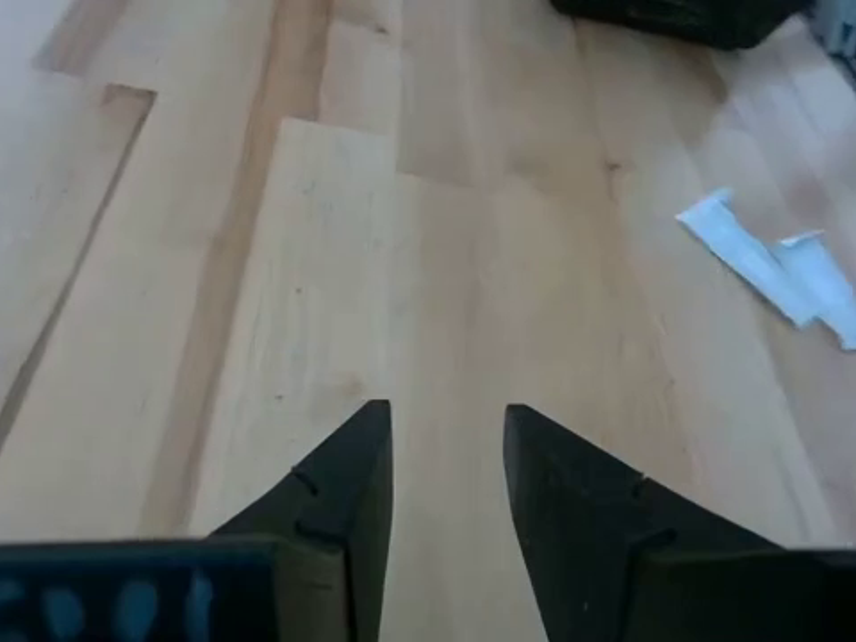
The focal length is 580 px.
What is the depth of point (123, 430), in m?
0.136
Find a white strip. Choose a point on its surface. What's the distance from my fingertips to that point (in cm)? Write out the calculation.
Where the fingertips would meet: at (454, 427), depth ≈ 11.0 cm
White strip: at (710, 222), depth ≈ 23.0 cm
Forward = object depth - fingertip depth = 23.0 - 11.0 = 12.0 cm
Right of the fingertips ≈ 11.4 cm
Down from the fingertips ≈ -6.1 cm
Distance = √(forward² + right² + down²) = √(12.0² + 11.4² + (-6.1)²) = 17.6 cm
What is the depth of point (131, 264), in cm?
16.2
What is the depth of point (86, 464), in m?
0.130
